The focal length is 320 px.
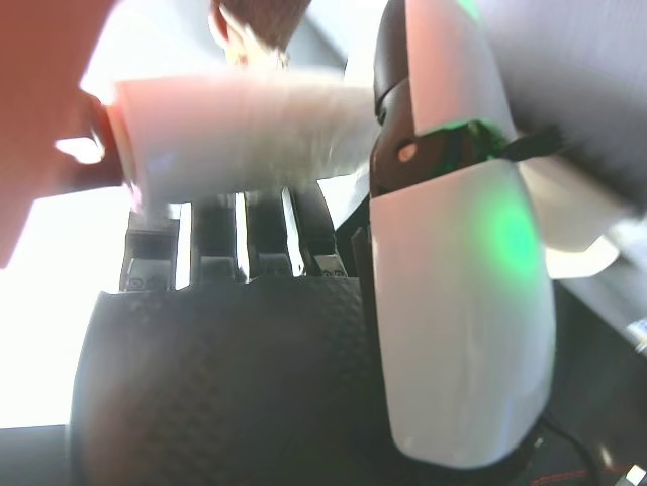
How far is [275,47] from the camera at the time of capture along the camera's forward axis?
0.758ft

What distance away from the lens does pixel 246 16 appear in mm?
216

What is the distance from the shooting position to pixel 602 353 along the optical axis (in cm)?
54.7

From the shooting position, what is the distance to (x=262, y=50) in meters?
0.23

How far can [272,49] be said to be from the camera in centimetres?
23.1

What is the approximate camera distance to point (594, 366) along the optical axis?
1.813ft

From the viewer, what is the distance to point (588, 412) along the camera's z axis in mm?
557

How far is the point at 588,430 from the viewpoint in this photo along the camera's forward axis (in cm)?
55.7
